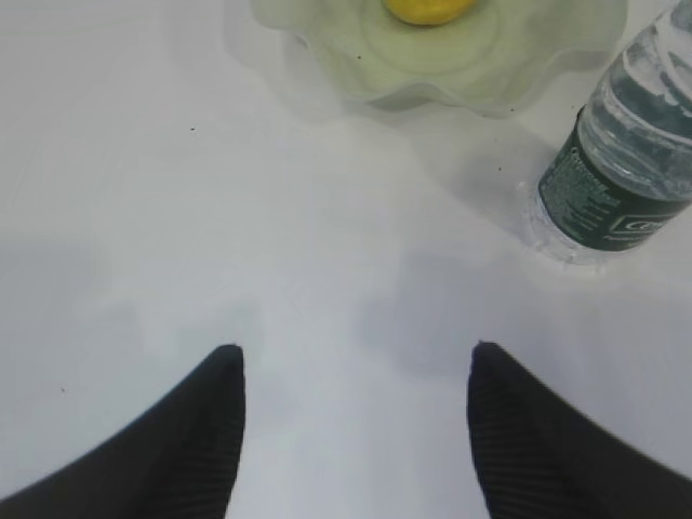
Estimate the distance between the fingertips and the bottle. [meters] 0.153 metres
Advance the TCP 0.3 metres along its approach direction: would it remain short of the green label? no
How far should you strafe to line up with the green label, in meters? right 0.108 metres
